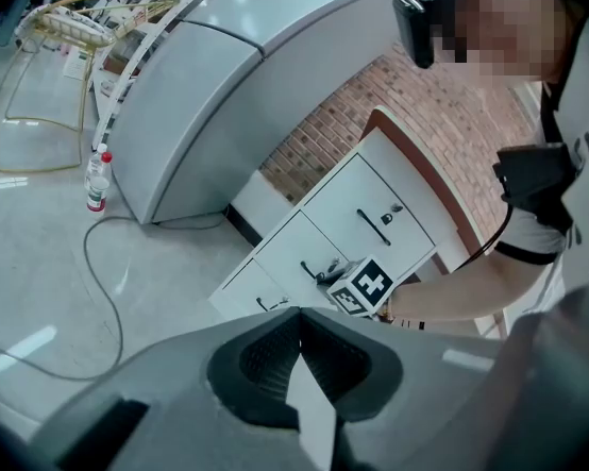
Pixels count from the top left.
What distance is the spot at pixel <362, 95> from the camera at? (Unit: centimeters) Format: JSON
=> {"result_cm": 68.8}
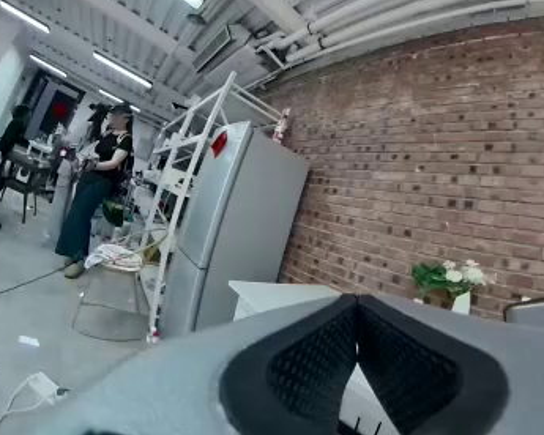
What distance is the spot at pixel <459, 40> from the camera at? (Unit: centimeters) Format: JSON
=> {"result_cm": 90.8}
